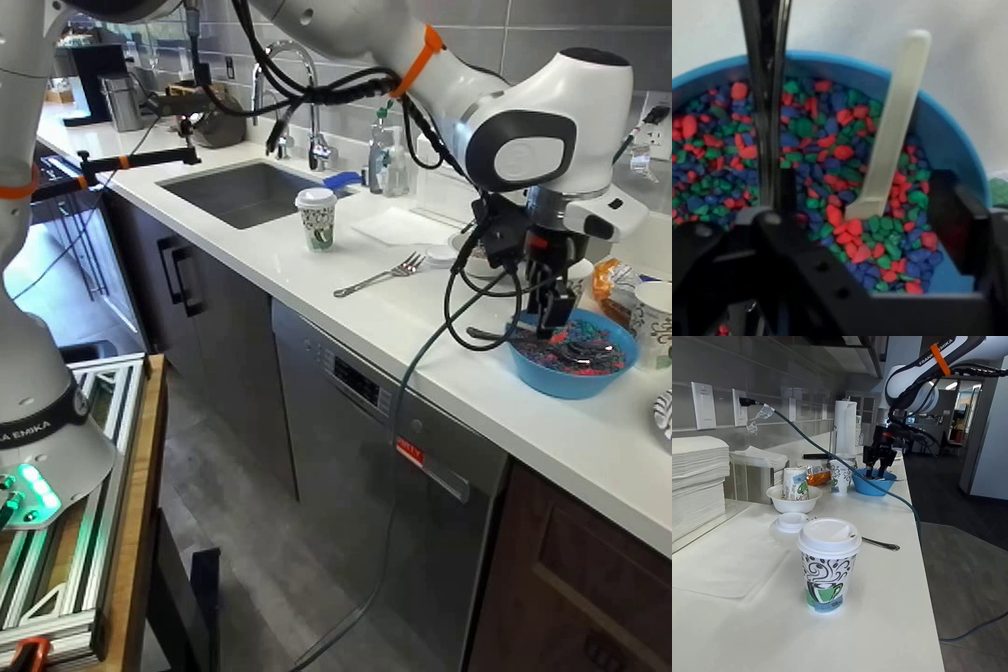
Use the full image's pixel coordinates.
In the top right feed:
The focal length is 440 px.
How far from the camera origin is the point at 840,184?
0.20m

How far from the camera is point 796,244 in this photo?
10.9 cm

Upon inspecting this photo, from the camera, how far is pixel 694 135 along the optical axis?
0.18 meters

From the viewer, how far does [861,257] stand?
0.22 m

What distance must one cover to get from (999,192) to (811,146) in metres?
0.10

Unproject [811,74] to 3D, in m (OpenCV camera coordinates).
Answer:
(-0.011, -0.036, 0.169)

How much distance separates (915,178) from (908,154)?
1.2cm

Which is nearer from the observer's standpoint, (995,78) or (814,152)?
(814,152)

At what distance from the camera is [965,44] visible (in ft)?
0.75

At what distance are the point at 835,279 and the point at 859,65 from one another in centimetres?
8.1

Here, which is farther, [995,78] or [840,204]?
[995,78]

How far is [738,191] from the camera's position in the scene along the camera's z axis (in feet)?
0.68

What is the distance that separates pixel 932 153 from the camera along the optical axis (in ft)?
0.64

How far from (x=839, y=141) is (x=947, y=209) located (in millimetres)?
52

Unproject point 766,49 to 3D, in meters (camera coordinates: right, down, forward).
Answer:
(-0.022, -0.035, 0.129)

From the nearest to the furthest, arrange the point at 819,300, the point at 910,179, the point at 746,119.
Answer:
1. the point at 819,300
2. the point at 746,119
3. the point at 910,179

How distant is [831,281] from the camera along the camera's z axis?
9.5 cm
